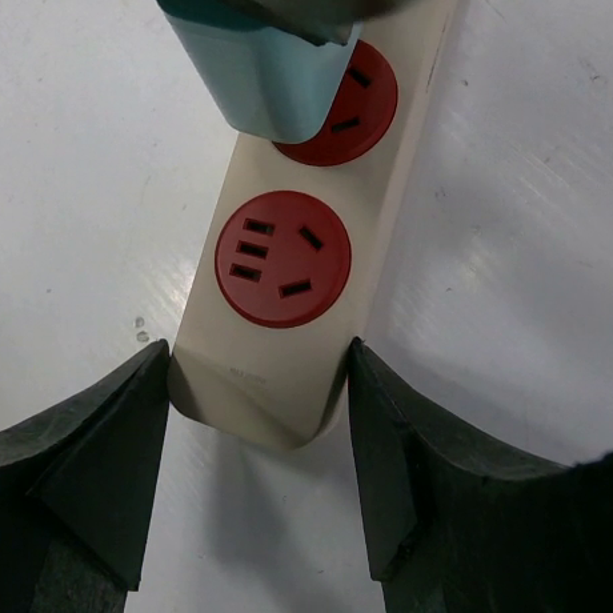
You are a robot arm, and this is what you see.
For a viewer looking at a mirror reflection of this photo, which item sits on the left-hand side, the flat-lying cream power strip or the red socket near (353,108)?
the red socket

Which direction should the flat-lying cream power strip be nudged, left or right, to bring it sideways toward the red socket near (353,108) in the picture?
right

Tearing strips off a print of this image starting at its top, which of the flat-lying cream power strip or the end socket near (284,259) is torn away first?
the end socket

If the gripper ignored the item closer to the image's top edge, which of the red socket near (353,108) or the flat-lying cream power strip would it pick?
the flat-lying cream power strip

